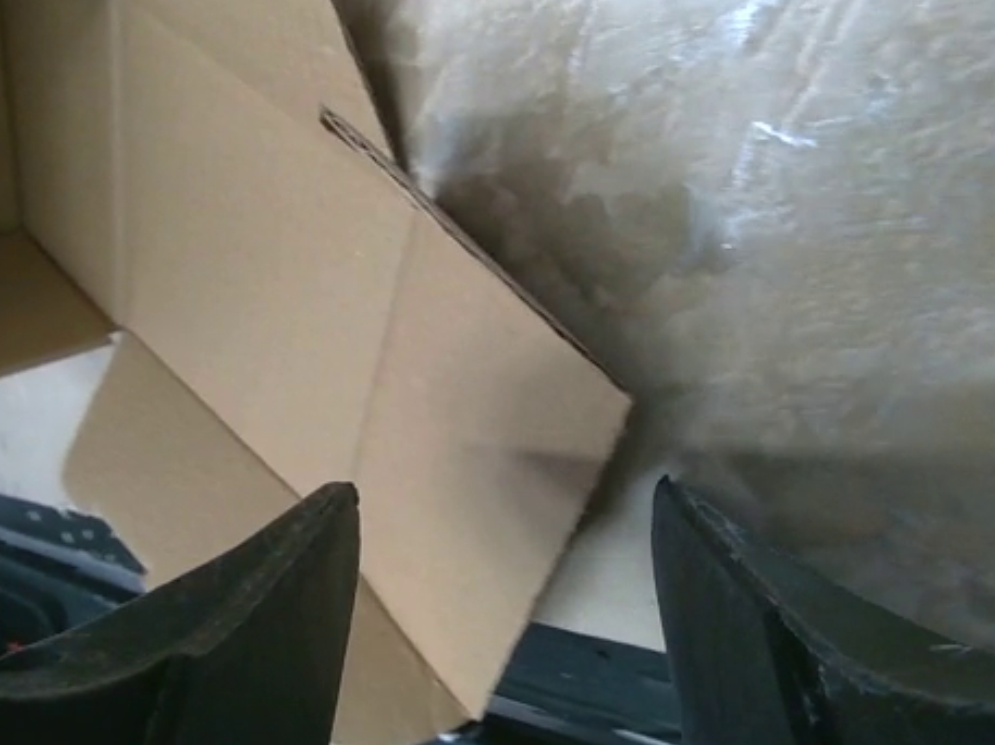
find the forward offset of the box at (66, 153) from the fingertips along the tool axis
5.0 inches.
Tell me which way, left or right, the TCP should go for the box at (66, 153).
Left.
